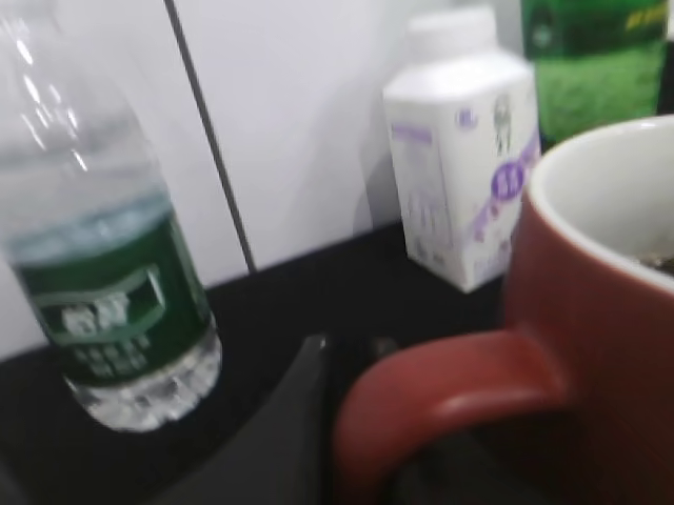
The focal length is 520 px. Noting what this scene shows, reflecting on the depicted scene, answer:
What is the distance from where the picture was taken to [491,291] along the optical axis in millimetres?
236

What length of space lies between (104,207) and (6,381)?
0.13 metres

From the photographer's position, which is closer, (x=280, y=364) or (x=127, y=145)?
(x=127, y=145)

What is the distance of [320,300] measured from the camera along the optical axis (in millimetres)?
256

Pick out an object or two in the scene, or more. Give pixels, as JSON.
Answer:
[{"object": "red cup", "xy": [591, 316]}]

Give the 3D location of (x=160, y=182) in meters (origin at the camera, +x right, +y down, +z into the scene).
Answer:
(-0.067, -0.020, 0.196)

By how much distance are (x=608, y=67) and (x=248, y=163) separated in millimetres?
177

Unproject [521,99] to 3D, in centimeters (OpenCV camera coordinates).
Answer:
(7.9, -5.8, 22.4)

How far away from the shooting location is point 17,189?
6.51 inches

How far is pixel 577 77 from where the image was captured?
227mm

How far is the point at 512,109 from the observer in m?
0.22

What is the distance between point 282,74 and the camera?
0.894 feet

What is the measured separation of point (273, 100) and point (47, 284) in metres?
0.15

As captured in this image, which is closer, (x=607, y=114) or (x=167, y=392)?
(x=167, y=392)

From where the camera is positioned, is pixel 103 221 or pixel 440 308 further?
pixel 440 308

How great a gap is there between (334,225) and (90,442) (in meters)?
0.17

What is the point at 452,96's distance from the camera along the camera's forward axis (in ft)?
0.70

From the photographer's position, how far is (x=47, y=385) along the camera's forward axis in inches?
9.22
